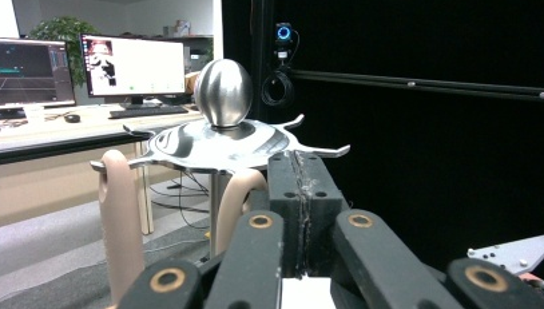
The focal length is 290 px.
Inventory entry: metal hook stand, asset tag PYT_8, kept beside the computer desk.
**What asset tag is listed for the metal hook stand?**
PYT_8

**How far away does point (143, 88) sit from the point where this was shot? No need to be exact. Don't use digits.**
Six feet

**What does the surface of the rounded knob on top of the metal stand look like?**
It is smooth, shiny silver metal with bright reflections.

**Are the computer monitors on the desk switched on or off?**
Switched on

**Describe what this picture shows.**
A black robot gripper is in front of a shiny metal stand with curved hooks and beige items hanging from it, with a desk holding computer monitors on the left and a black backdrop on the right.

